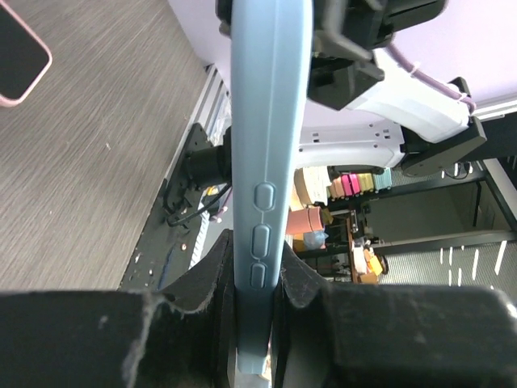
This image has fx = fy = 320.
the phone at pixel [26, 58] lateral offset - Left: 20.5 centimetres
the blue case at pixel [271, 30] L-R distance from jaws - Right: 0.5 centimetres
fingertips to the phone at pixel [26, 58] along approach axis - 19.6 centimetres
